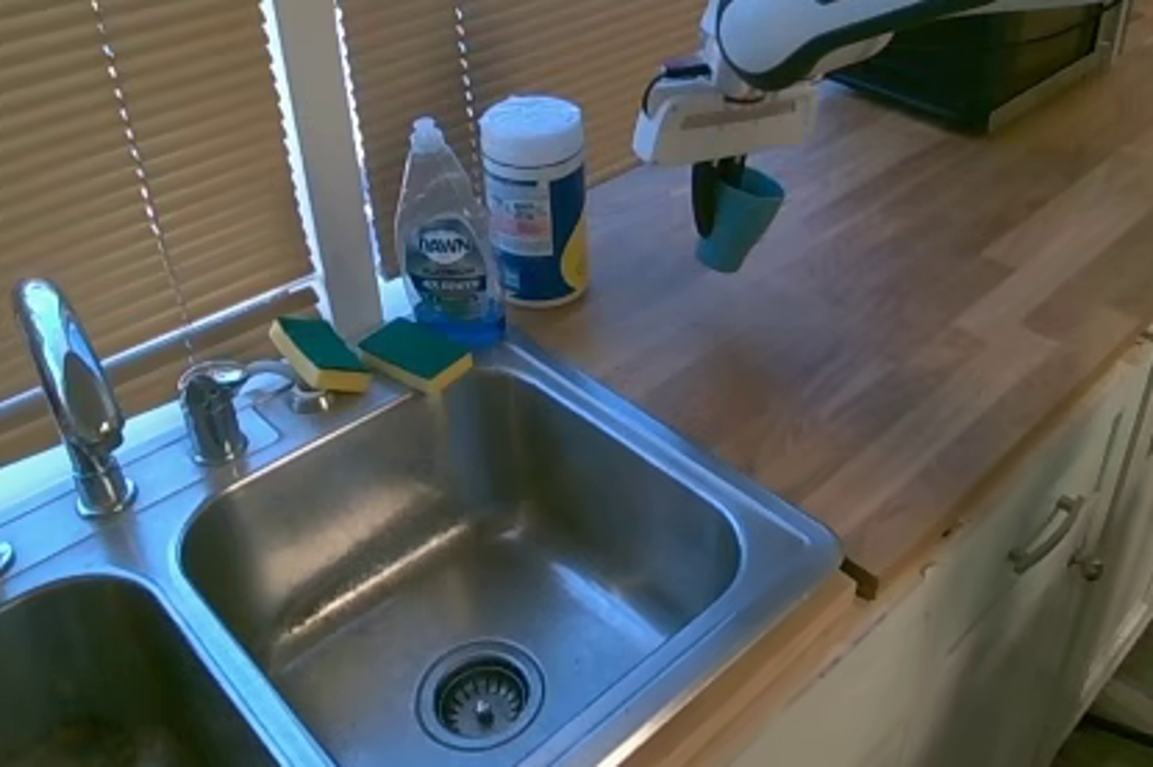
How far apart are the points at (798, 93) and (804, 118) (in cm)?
4.3
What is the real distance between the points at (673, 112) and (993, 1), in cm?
32.7
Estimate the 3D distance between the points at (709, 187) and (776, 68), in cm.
24.8
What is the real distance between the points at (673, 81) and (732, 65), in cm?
12.9
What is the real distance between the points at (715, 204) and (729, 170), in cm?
3.8
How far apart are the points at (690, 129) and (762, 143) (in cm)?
9.7
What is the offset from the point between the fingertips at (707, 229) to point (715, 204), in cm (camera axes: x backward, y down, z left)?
2.8, -2.5, -0.6
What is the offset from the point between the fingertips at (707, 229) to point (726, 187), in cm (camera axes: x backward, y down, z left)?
3.2, -4.2, -1.7
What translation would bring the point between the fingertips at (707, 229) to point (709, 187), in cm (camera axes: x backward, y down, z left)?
4.4, -4.2, 0.0
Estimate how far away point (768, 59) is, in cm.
89.6
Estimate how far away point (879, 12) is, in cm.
83.8
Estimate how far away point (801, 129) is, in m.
1.142
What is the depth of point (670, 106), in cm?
103.6
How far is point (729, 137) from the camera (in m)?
1.095
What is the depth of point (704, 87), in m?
1.058
